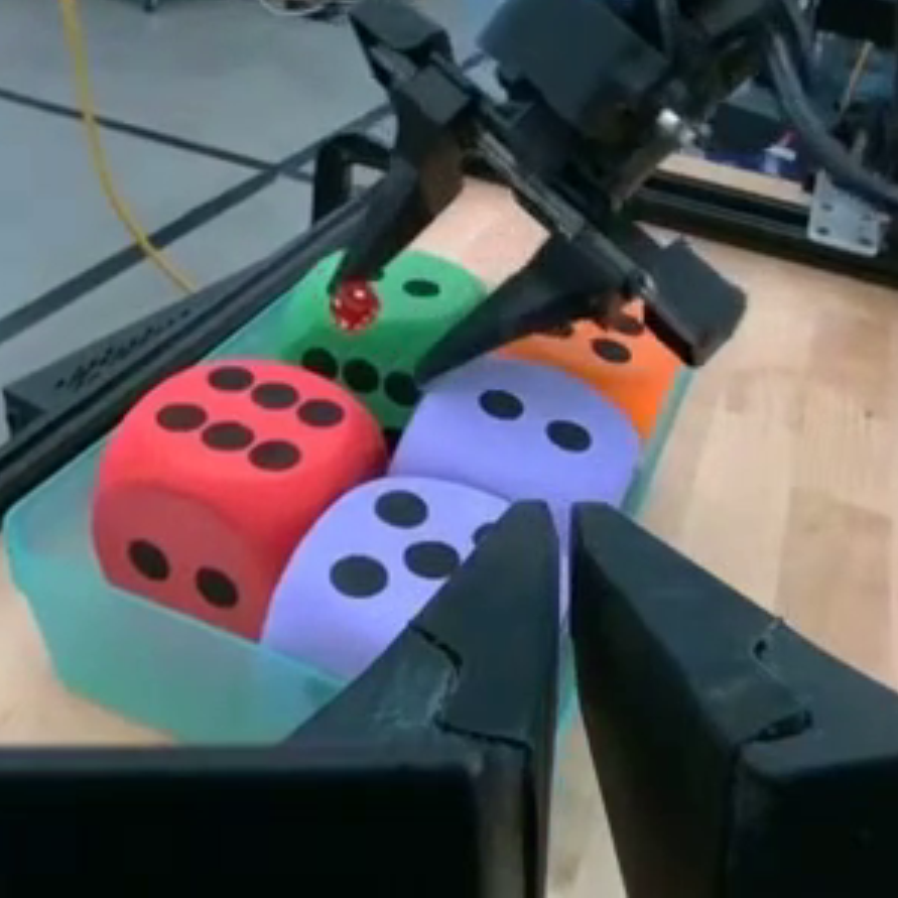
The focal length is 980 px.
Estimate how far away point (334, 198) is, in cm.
72.8
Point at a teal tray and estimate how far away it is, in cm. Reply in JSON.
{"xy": [182, 675], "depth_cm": 29.1}
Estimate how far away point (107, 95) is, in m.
3.17
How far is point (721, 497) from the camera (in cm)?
46.6
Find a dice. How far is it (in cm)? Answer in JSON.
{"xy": [243, 442], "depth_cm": 32.0}
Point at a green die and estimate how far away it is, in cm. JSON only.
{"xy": [433, 291], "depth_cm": 44.2}
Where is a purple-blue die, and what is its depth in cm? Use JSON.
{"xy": [518, 433], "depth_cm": 34.6}
